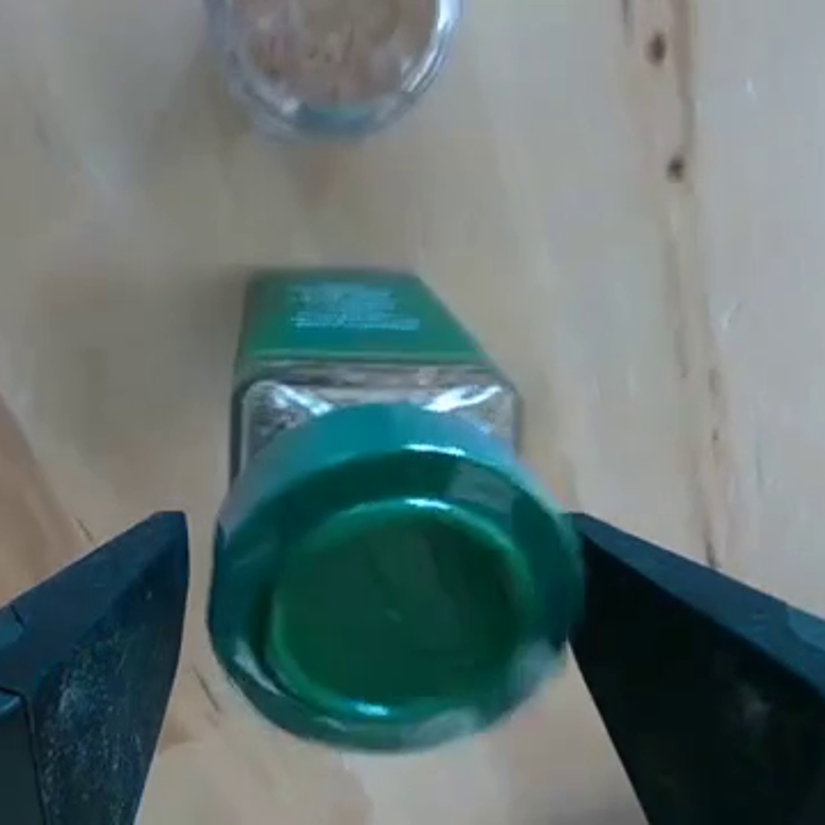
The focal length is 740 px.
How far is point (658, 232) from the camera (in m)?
0.178
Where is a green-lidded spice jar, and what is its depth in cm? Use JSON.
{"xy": [395, 596], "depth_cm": 8.6}
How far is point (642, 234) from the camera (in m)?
0.178
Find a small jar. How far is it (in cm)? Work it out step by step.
Location: (333, 60)
Edges: (225, 68), (436, 68)
Span in the image = 436 − 225 = 211 px
True span ≈ 3.3 cm
Depth = focal length × true span ÷ span in the image = 740 × 3.3 ÷ 211 = 11.6 cm
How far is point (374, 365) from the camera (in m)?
0.108
